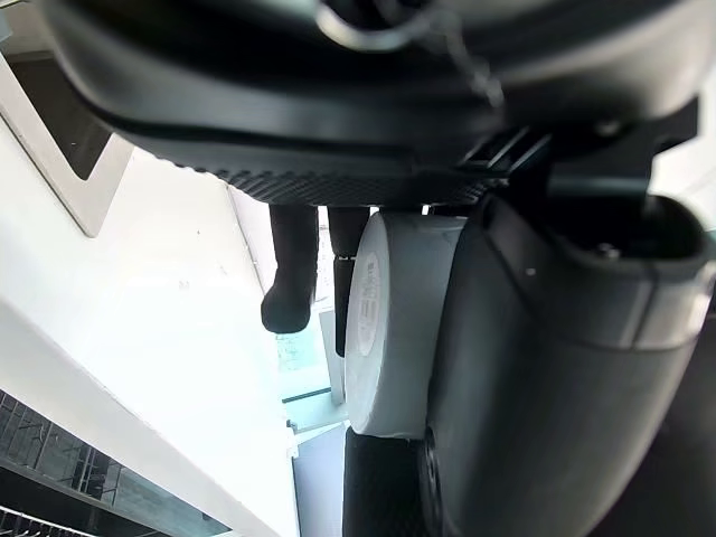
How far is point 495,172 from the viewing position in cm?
5.6

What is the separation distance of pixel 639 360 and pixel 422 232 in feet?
0.151

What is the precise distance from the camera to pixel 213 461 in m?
0.331

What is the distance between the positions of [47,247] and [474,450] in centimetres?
21.8

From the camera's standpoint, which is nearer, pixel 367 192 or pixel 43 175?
pixel 367 192

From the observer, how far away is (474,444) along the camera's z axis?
0.179 ft

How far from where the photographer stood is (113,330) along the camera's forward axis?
0.685 ft

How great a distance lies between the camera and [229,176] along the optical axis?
6.4cm

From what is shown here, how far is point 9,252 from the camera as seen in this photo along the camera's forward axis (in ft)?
0.464

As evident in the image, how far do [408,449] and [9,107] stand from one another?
22.9 centimetres

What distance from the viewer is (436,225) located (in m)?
0.078

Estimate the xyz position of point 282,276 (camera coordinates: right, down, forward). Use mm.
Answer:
(-35, -3, 129)

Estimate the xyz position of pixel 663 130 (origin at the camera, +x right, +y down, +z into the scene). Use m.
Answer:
(0.039, -0.021, 0.044)

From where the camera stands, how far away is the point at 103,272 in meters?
0.211

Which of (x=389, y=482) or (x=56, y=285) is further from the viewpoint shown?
(x=56, y=285)

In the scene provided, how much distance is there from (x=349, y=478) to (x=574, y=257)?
0.074 metres

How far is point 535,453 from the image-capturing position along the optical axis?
0.048m

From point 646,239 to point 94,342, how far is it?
24.4 centimetres

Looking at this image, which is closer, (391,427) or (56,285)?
(391,427)

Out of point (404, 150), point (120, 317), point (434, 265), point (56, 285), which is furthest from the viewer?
point (120, 317)

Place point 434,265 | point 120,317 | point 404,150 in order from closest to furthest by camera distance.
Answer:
point 404,150, point 434,265, point 120,317

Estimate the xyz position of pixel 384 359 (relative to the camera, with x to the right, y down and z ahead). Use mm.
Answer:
(2, 16, 70)

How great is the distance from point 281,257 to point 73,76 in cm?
8.5
